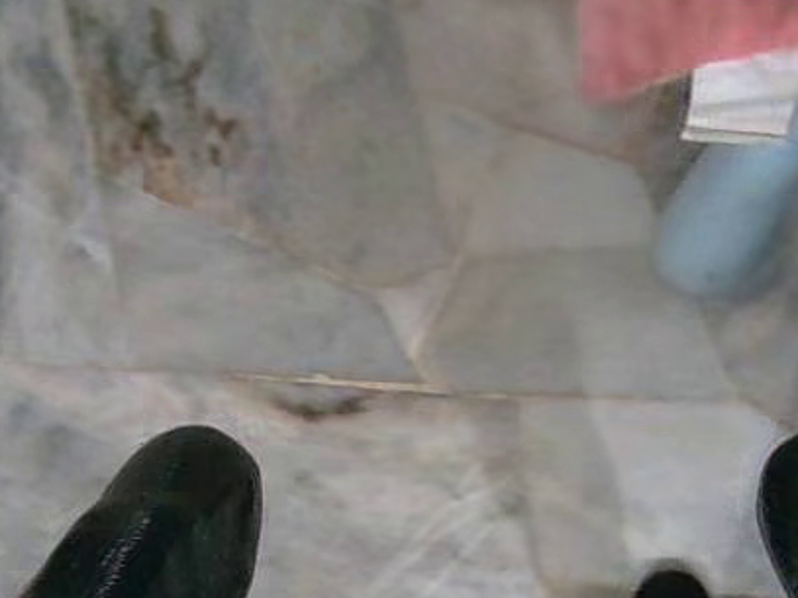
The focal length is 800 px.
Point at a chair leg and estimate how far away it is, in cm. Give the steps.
Pixel: (720, 216)
Edges: (676, 190), (775, 234)
Apparent size = √((775 − 676)² + (234 − 190)²) = 108 px
Real size ≈ 7.7 cm
Distance = focal length × real size ÷ apparent size = 800 × 7.7 ÷ 108 = 57.0 cm
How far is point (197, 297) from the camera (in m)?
0.754
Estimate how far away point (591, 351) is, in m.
0.688
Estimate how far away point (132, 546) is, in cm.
7.0
